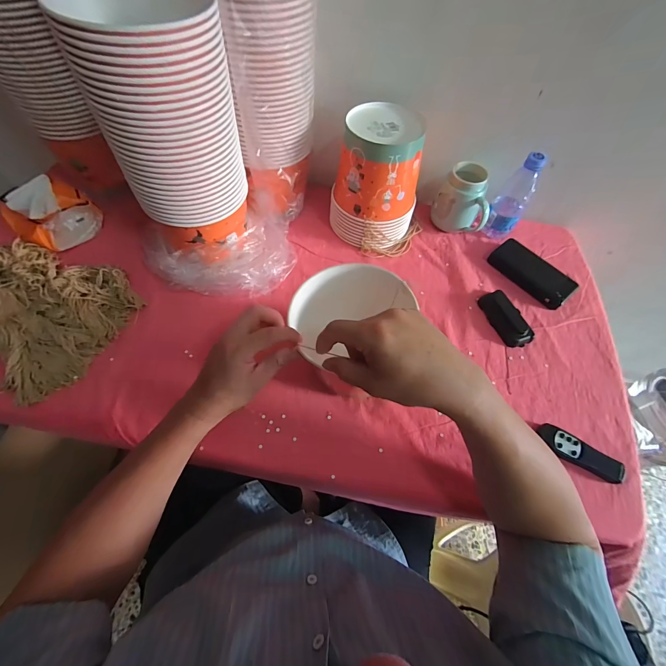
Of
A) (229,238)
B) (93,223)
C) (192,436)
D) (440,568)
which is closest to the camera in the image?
(192,436)

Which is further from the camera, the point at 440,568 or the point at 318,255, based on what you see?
the point at 440,568

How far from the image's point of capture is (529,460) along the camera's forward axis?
1.028 ft

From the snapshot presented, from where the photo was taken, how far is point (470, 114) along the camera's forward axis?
0.59m

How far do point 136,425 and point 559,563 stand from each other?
0.53 metres

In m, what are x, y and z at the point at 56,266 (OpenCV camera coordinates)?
(-0.482, -0.116, 0.561)

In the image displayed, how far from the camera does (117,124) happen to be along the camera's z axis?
1.260 ft

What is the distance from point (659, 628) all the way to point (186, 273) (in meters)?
1.77

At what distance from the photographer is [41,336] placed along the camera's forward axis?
47.5 centimetres

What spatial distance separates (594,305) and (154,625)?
30.76 inches

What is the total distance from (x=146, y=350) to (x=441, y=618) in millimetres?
524

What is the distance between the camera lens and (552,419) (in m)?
0.49

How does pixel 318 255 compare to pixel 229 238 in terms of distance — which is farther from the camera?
pixel 318 255

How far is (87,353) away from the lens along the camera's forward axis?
0.50m

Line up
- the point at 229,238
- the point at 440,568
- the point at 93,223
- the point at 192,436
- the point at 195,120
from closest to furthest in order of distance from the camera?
the point at 192,436 < the point at 195,120 < the point at 229,238 < the point at 93,223 < the point at 440,568

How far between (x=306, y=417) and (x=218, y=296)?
268 millimetres

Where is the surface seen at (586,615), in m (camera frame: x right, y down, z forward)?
(0.211, 0.236, 0.268)

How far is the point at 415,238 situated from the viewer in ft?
2.16

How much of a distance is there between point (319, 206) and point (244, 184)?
0.722 feet

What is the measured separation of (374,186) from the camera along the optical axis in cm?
54.2

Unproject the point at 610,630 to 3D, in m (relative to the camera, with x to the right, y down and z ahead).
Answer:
(0.231, 0.247, 0.267)

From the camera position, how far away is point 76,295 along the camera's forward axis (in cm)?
51.2

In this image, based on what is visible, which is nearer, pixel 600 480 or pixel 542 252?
pixel 600 480
